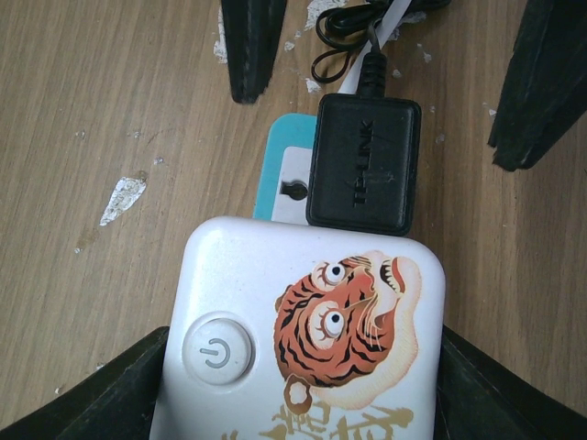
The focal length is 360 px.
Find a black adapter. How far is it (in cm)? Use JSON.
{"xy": [361, 188], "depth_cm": 8.8}
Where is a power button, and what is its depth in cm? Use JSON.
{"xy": [216, 350], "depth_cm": 7.1}
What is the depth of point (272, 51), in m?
0.084
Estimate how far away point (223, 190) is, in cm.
16.9
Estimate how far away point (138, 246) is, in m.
0.166
